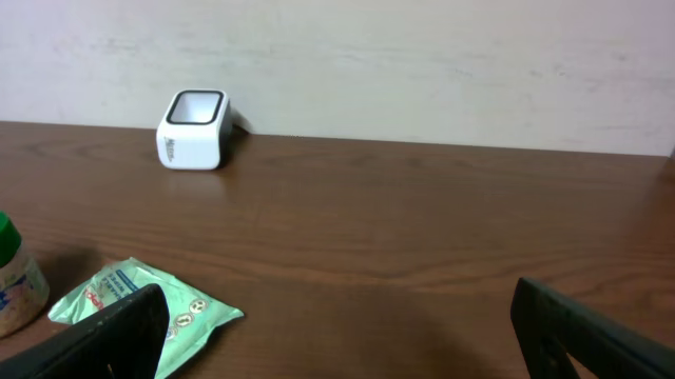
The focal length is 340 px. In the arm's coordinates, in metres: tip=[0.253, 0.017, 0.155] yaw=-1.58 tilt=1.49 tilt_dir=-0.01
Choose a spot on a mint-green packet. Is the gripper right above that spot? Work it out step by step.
Mint-green packet: pixel (197, 314)
Spot straight below the gripper: below the picture
Error right in the picture ≈ -0.102 m
Error up in the picture ≈ 0.110 m
Picture right, in the arm's axes = (cos(yaw), sin(yaw)) = (cos(-1.58), sin(-1.58)) = (-0.009, -1.000)
Picture up, in the arm's axes = (-sin(yaw), cos(yaw)) = (1.000, -0.009)
Move = error right × picture right + error up × picture up = -0.102 × (-0.009, -1.000) + 0.110 × (1.000, -0.009) = (0.111, 0.101) m
Goal = tip + move = (0.253, 0.017) + (0.111, 0.101) = (0.364, 0.118) m
Distance to move = √(0.111² + 0.101²) = 0.150 m
Lined up (within 0.02 m)? 0.150 ≥ 0.02, so no
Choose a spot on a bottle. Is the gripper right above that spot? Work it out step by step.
Bottle: pixel (24, 288)
Spot straight below the gripper: below the picture
Error right in the picture ≈ -0.236 m
Error up in the picture ≈ 0.120 m
Picture right, in the arm's axes = (cos(yaw), sin(yaw)) = (cos(-1.58), sin(-1.58)) = (-0.009, -1.000)
Picture up, in the arm's axes = (-sin(yaw), cos(yaw)) = (1.000, -0.009)
Move = error right × picture right + error up × picture up = -0.236 × (-0.009, -1.000) + 0.120 × (1.000, -0.009) = (0.122, 0.235) m
Goal = tip + move = (0.253, 0.017) + (0.122, 0.235) = (0.375, 0.252) m
Distance to move = √(0.122² + 0.235²) = 0.265 m
Lined up (within 0.02 m)? 0.265 ≥ 0.02, so no
